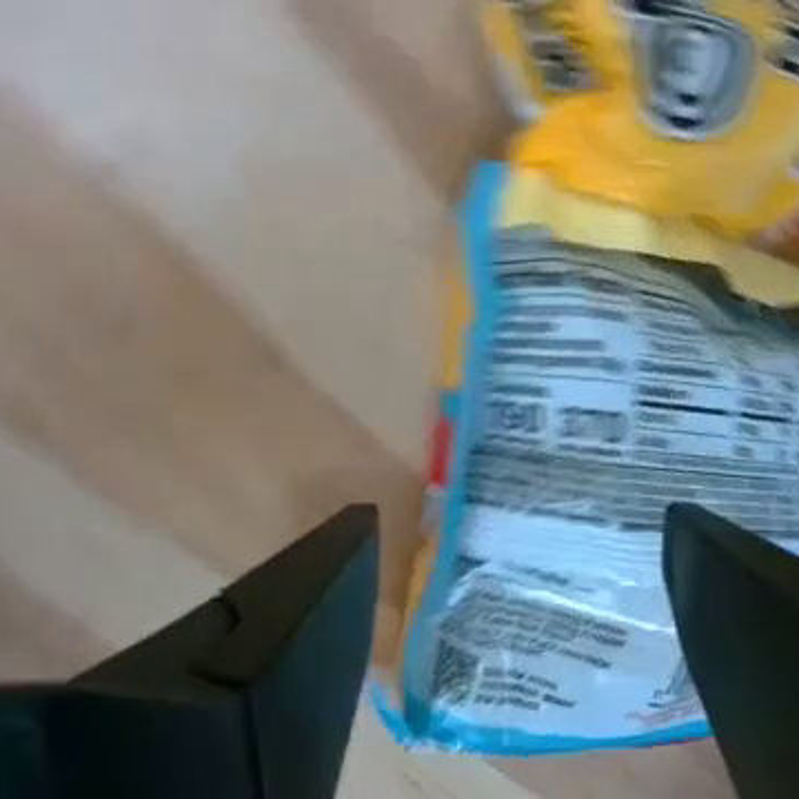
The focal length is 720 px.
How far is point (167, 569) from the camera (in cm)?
14.0
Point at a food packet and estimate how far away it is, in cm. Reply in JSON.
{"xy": [646, 396], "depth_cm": 12.7}
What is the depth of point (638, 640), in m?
0.134
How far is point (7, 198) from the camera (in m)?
0.117
